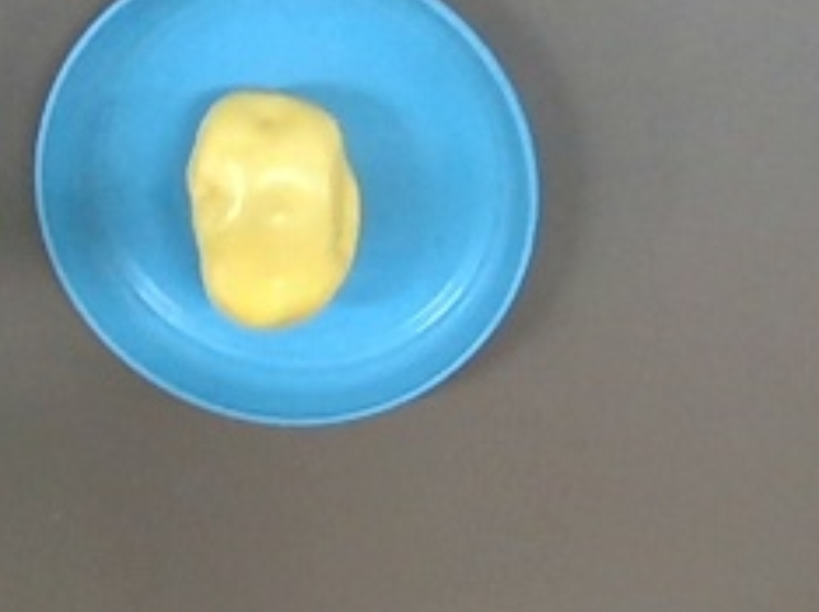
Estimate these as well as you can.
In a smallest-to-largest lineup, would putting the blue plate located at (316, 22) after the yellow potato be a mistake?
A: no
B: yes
A: no

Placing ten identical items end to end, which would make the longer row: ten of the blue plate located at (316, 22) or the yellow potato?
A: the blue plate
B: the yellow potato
A: the blue plate

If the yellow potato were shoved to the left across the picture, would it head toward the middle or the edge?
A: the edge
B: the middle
A: the edge

